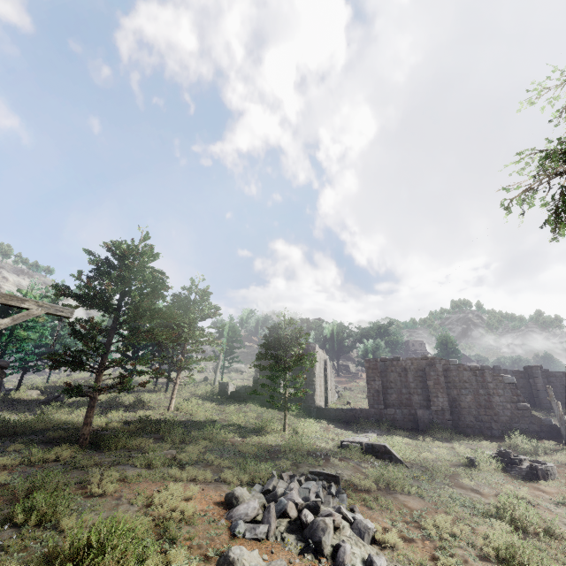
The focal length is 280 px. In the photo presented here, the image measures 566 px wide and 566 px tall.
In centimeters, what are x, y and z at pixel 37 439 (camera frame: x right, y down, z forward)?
(-1128, 722, 1301)

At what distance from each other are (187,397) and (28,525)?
2480cm

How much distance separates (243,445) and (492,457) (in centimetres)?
1379

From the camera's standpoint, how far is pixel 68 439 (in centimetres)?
1339

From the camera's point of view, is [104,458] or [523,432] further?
[523,432]

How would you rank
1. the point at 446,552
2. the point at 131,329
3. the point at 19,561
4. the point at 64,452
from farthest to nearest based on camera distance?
the point at 131,329, the point at 64,452, the point at 446,552, the point at 19,561

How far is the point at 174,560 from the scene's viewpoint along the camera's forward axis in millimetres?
5301

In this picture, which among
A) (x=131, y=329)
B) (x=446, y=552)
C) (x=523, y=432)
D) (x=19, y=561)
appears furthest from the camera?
(x=523, y=432)

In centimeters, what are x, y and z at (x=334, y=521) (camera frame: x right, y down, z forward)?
(131, 605, 718)

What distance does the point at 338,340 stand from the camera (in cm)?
6750

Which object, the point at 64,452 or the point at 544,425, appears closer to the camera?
the point at 64,452

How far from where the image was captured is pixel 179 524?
6613mm

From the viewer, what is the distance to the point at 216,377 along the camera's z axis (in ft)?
123

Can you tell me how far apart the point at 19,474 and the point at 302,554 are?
9757 millimetres

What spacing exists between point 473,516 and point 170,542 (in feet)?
33.5

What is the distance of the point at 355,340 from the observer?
225 ft

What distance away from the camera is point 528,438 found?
1998 cm

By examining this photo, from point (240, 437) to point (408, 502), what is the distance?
31.2 feet

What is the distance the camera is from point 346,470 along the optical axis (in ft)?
40.5

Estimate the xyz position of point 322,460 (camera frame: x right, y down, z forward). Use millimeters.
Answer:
(1809, 8150, 13008)

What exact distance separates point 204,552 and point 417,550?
18.7ft

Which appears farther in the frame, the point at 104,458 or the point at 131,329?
the point at 131,329

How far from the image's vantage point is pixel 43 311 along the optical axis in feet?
18.6
